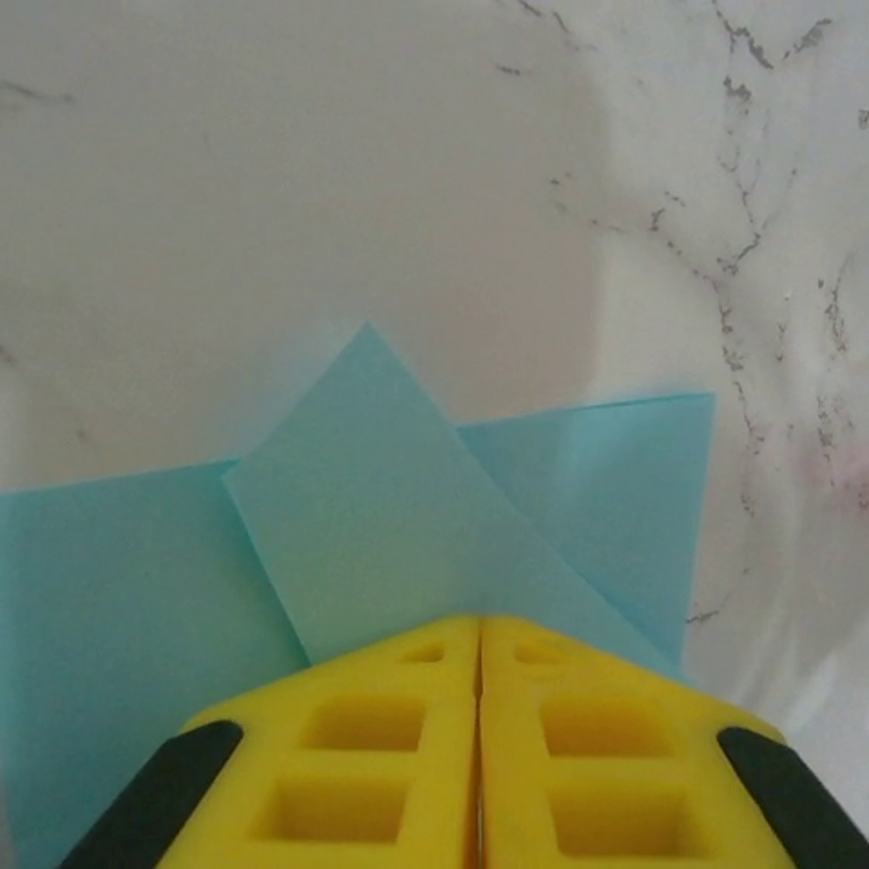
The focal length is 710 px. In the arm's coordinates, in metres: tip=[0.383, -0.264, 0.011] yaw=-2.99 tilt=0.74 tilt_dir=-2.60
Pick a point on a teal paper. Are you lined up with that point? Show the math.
Teal paper: at (131, 614)
Spot straight below the gripper: (479, 652)
Gap right in the picture ≈ -0.041 m
Gap up in the picture ≈ 0.020 m
Picture right, in the arm's axes = (cos(yaw), sin(yaw)) = (cos(-2.99), sin(-2.99)) = (-0.989, -0.151)
Picture up, in the arm's axes = (-sin(yaw), cos(yaw)) = (0.151, -0.989)
Move = gap right · picture right + gap up · picture up = -0.041 · (-0.989, -0.151) + 0.020 · (0.151, -0.989) = (0.044, -0.014) m
Target = tip + move = (0.383, -0.264) + (0.044, -0.014) = (0.427, -0.278) m
Distance to move = √(0.044² + (-0.014)²) = 0.046 m
Lined up (within 0.02 m)? 0.046 ≥ 0.02, so no
